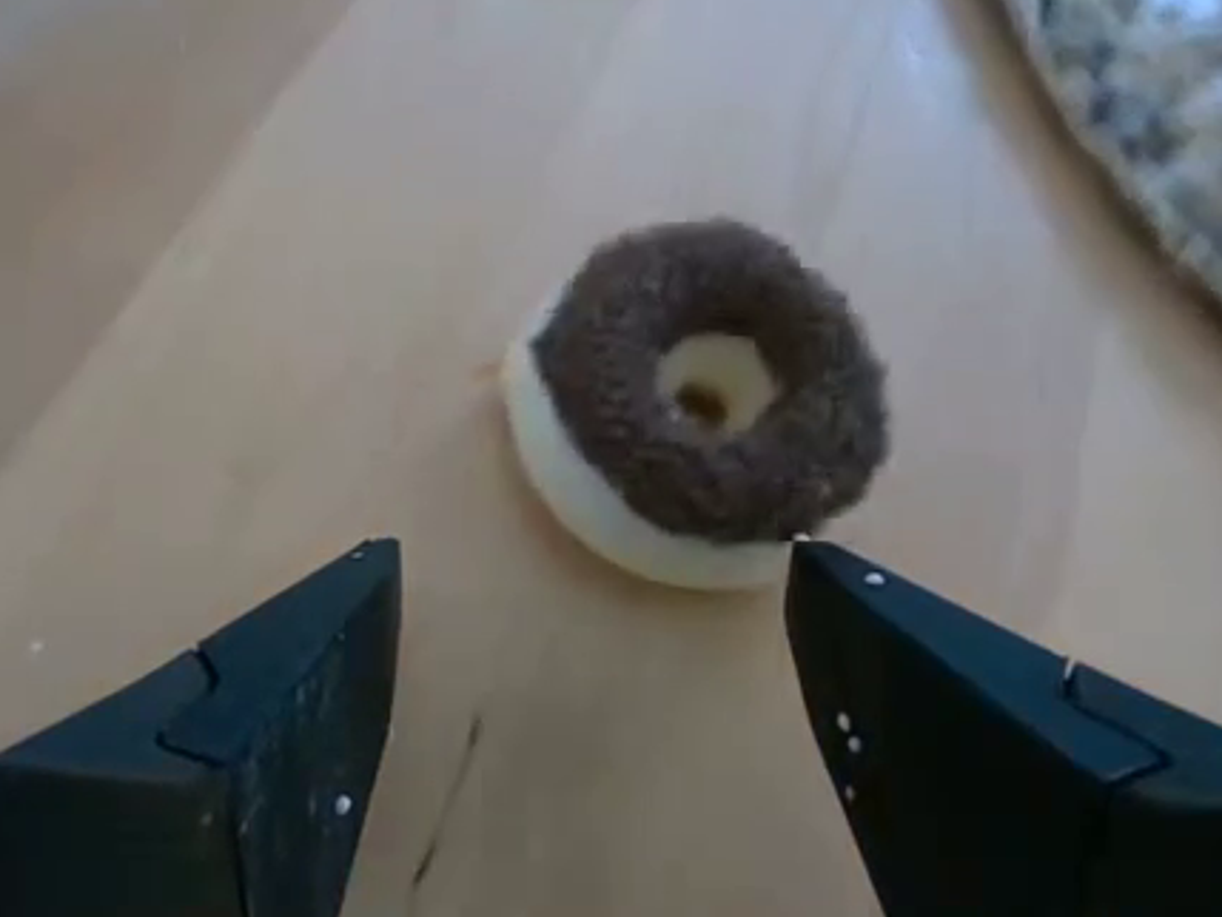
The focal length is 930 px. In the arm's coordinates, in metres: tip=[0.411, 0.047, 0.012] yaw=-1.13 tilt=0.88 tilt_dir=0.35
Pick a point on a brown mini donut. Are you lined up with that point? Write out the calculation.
Brown mini donut: pixel (705, 437)
Going straight down, the gripper lands at: (550, 633)
Gap right in the picture ≈ 0.016 m
Gap up in the picture ≈ 0.017 m
Picture right, in the arm's axes = (cos(yaw), sin(yaw)) = (cos(-1.13), sin(-1.13)) = (0.427, -0.904)
Picture up, in the arm's axes = (-sin(yaw), cos(yaw)) = (0.904, 0.427)
Move = gap right · picture right + gap up · picture up = 0.016 · (0.427, -0.904) + 0.017 · (0.904, 0.427) = (0.022, -0.007) m
Goal = tip + move = (0.411, 0.047) + (0.022, -0.007) = (0.433, 0.040) m
Distance to move = √(0.022² + (-0.007)²) = 0.023 m
Lined up (within 0.02 m)? 0.023 ≥ 0.02, so no
